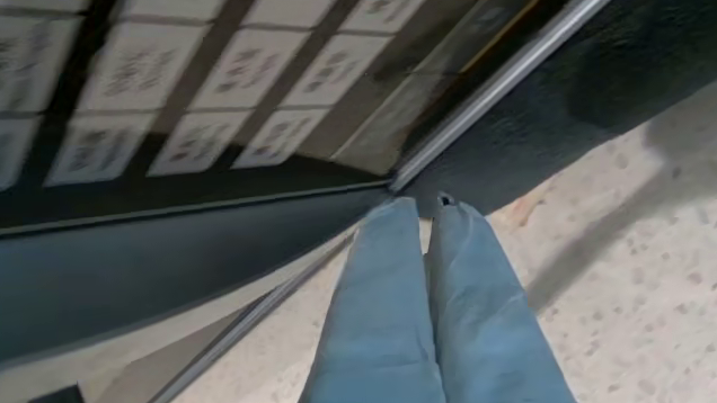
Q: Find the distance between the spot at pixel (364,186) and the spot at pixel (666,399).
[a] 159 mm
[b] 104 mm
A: b
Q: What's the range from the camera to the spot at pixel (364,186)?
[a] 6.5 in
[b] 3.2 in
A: a
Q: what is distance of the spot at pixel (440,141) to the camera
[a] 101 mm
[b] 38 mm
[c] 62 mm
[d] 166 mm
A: d
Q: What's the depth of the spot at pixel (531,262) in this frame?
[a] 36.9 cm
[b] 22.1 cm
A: b
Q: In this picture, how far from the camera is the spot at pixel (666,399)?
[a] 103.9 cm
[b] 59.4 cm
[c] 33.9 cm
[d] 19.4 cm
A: d
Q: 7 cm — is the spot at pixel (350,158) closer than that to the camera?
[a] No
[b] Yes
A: a
